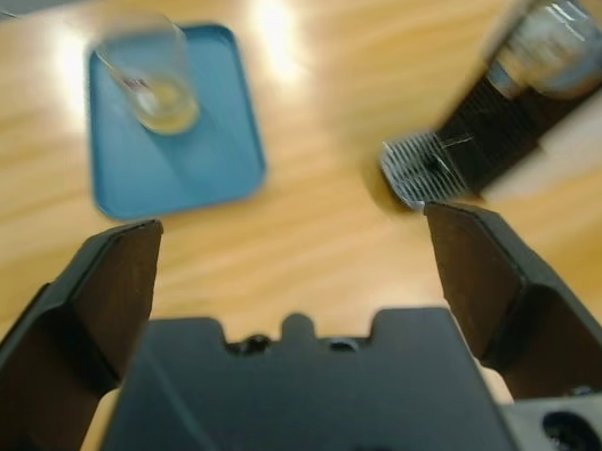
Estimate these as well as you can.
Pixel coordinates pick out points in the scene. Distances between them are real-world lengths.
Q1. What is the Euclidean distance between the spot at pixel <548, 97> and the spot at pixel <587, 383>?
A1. 251 mm.

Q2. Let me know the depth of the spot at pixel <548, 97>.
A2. 247 mm.

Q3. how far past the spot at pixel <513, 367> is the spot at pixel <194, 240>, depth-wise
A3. 243 mm.

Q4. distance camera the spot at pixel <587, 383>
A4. 62 mm.

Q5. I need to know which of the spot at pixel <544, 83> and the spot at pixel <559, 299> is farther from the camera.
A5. The spot at pixel <544, 83>.

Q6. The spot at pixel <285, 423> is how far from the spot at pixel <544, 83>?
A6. 283 mm.

